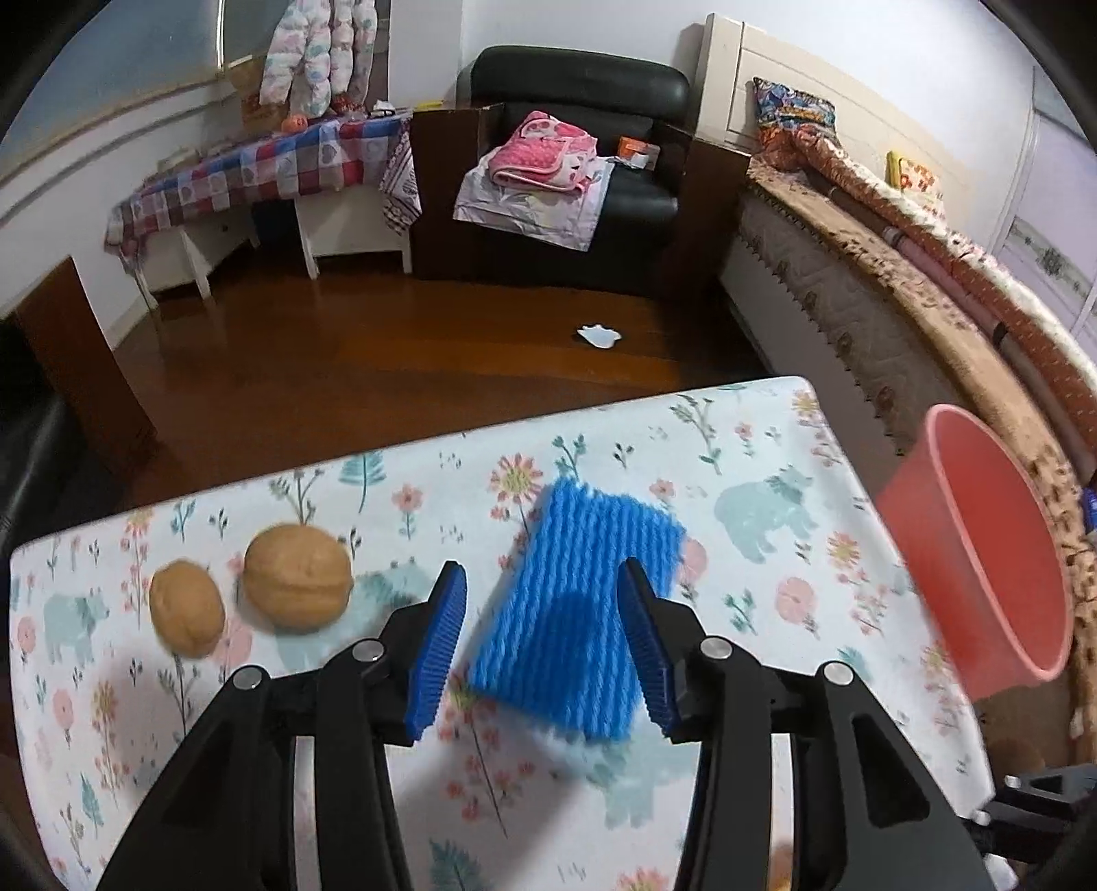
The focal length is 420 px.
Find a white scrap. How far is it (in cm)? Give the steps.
Pixel: (598, 336)
Opposite edges: (577, 329), (616, 342)
Size in pixels = sqrt((616 - 577)^2 + (342 - 329)^2) = 41 px
Actual size ≈ 11.0 cm
Distance from the camera = focal length * actual size / size in pixels = 420 * 11.0 / 41 = 112.7 cm
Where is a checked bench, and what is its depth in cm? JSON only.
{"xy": [260, 171], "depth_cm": 80.8}
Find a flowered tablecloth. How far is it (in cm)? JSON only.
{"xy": [788, 617], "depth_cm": 14.9}
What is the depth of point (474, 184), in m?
0.911
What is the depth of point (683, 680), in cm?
7.1
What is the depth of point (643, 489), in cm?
17.8
